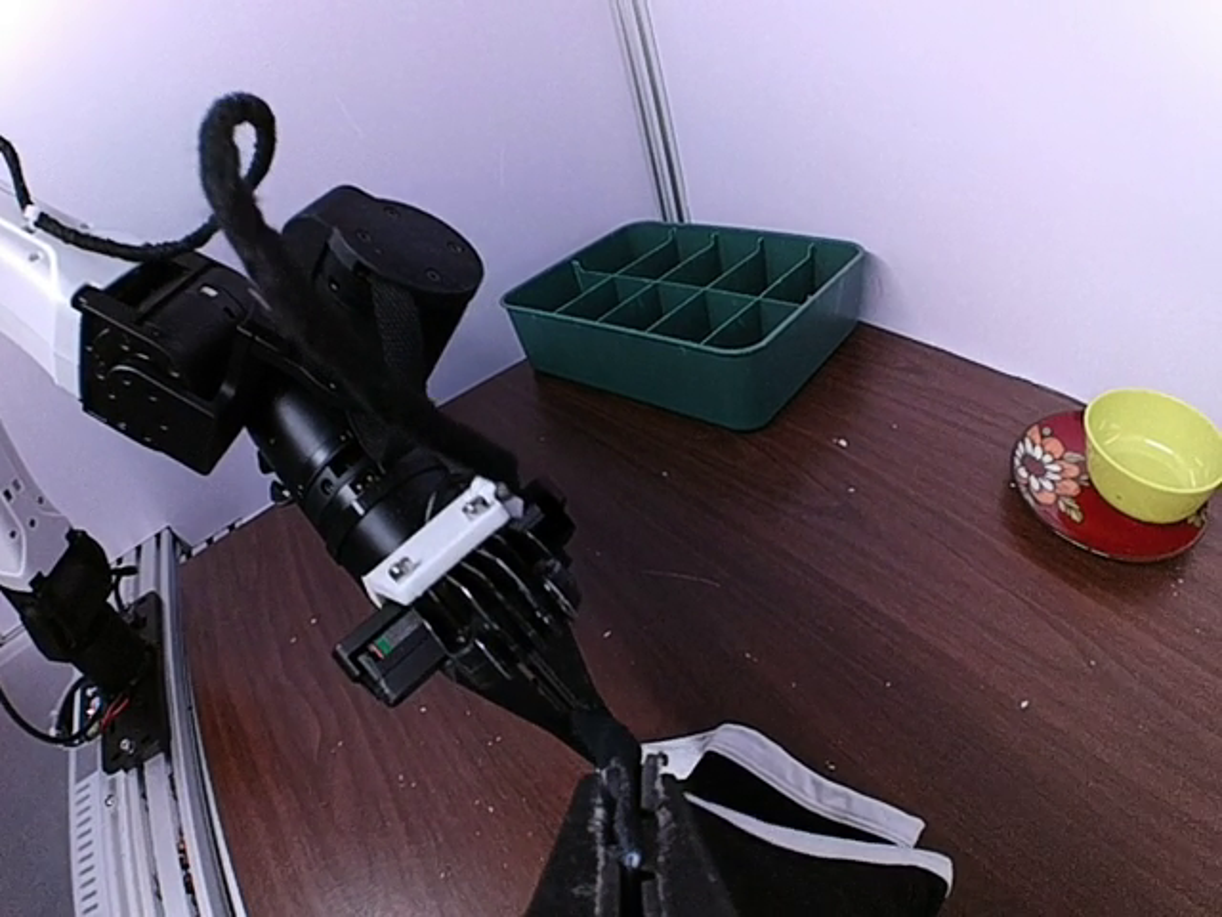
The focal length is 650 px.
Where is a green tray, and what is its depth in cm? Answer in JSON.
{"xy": [707, 300], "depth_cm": 59.7}
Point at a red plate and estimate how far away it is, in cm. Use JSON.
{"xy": [1051, 453], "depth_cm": 41.0}
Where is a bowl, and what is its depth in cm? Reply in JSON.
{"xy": [1152, 447], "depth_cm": 36.2}
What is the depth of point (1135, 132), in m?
0.317
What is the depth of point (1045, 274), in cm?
43.9
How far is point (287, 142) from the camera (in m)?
0.522
